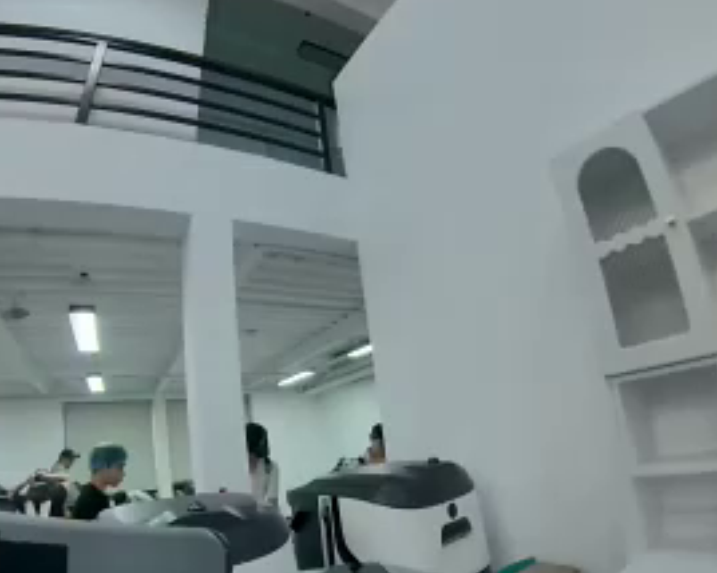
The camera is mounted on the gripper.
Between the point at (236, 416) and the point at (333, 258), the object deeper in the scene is the point at (333, 258).
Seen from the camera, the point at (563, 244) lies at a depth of 1.26 m.
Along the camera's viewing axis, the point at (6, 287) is 2.46 m out.
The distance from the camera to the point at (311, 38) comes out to 4.18 m.
